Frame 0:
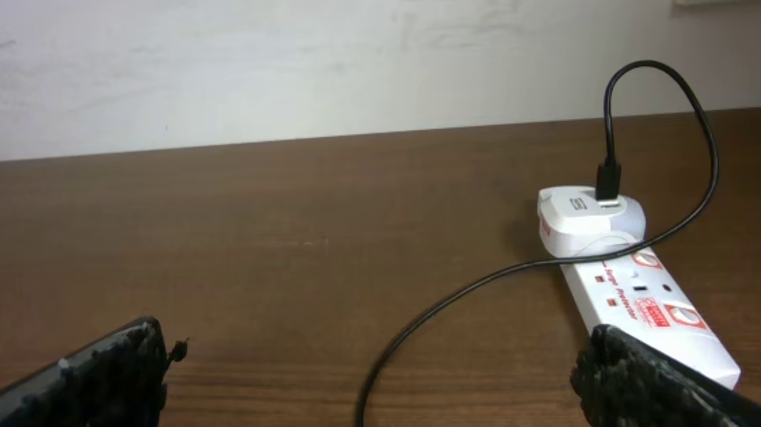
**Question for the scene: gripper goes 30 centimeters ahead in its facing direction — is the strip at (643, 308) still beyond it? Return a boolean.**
false

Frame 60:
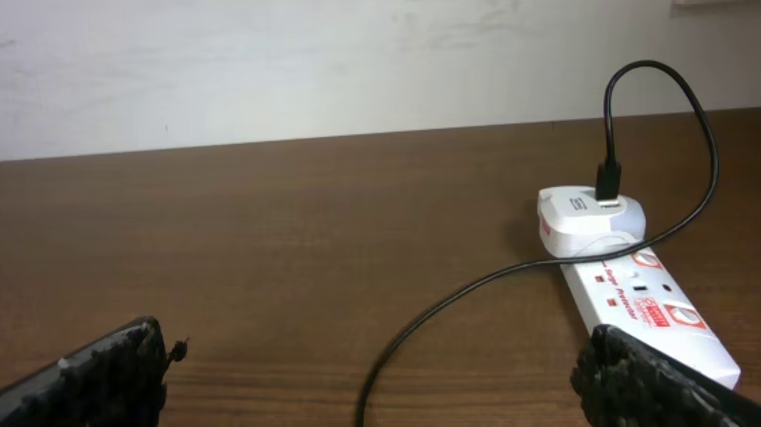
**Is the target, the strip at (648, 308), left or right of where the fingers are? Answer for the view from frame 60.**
I'm going with right.

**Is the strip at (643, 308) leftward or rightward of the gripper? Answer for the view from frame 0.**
For the strip at (643, 308), it's right.

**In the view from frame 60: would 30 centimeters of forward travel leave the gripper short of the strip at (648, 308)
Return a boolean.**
false

